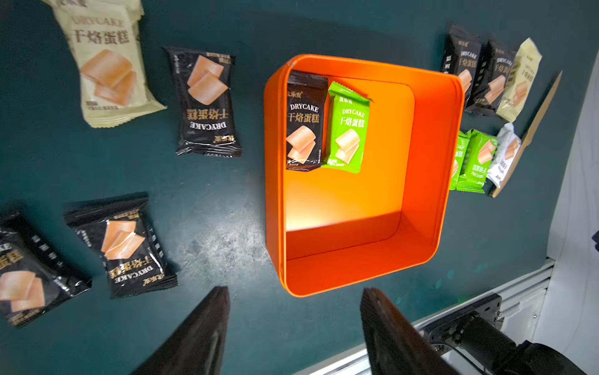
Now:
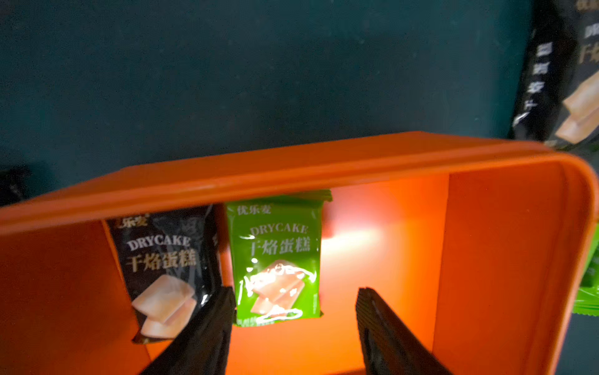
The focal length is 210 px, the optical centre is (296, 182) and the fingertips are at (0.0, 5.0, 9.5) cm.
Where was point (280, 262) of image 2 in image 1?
[351, 130]
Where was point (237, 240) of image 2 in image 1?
[336, 115]
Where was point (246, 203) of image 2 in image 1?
[343, 96]
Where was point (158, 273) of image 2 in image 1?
[301, 124]
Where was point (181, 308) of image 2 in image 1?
[308, 145]
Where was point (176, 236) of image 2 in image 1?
[312, 105]
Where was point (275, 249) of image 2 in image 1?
[350, 123]
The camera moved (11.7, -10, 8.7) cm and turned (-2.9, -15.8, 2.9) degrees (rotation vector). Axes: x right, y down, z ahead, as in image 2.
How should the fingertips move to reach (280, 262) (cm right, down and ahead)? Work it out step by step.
Match in image 1: (351, 130)
Lens distortion: small
Corrected for the turn = (351, 130) rotated by (2.9, 15.8, -2.9) degrees = (417, 107)
Shift in y = 107 - 262 = -155 px
Pixels from centre = 107 - 182 = -75 px
Depth = (focal length * move down - pixels from centre * move ahead) / shift = (210 * (-10) - (-75) * 8.7) / (-155) = (-2100 - (-652.5)) / (-155) = -1447.5 / (-155) = 9.3 cm
Right of the camera ≈ -0.7 cm
Down from the camera ≈ 3.3 cm
Offset = (right, down, depth) - fingertips = (-0.7, 3.3, 9.3) - (0.0, 5.0, 9.5) = (-0.7, -1.7, -0.2) cm
Between the fingers? maybe
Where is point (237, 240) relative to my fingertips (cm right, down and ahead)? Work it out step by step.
Match in image 1: (336, 115)
Lens distortion: small
Corrected for the turn = (336, 115) rotated by (2.9, 15.8, -2.9) degrees = (398, 92)
Shift in x = 398 - 237 = 161 px
Pixels from centre = 398 - 296 = 102 px
Depth = (focal length * move right - pixels from centre * move ahead) / shift = (210 * 11.7 - 102 * 8.7) / 161 = (2457 - 887.4) / 161 = 1569.6 / 161 = 9.7 cm
Right of the camera ≈ -2.7 cm
Down from the camera ≈ 2.5 cm
Offset = (right, down, depth) - fingertips = (-2.7, 2.5, 9.7) - (0.0, 5.0, 9.5) = (-2.7, -2.5, 0.2) cm
Between the fingers? no
